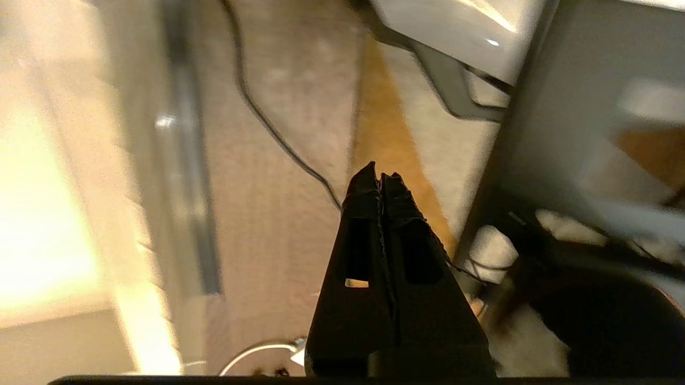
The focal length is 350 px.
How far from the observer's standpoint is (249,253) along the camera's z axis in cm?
69.3

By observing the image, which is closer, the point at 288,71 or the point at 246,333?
the point at 288,71

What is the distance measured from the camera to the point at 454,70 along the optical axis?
369mm

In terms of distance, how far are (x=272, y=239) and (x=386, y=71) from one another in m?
0.380

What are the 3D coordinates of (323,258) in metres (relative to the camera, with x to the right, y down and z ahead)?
(-0.047, 0.133, 0.765)

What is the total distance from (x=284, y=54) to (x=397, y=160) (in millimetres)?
293

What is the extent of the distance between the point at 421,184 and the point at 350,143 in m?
0.198

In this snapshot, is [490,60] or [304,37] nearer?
[490,60]

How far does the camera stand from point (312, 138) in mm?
605

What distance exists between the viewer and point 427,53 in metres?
0.346

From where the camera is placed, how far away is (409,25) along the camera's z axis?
31.5cm

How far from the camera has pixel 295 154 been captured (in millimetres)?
611

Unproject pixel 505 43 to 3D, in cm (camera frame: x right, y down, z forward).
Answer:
(15.8, -15.2, 34.0)

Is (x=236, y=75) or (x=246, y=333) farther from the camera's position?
(x=246, y=333)

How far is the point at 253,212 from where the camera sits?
2.118ft

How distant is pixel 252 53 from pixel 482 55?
1.051 feet

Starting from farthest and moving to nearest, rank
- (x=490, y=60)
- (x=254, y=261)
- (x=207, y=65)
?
(x=254, y=261) > (x=207, y=65) > (x=490, y=60)

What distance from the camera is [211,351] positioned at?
80.7 cm

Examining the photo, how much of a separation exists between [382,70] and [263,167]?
260 mm

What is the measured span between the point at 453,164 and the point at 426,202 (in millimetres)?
100

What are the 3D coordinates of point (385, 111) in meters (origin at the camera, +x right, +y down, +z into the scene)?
(0.072, -0.153, 0.619)

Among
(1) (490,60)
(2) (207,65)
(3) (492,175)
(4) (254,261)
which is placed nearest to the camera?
(3) (492,175)

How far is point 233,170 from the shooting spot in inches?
23.15
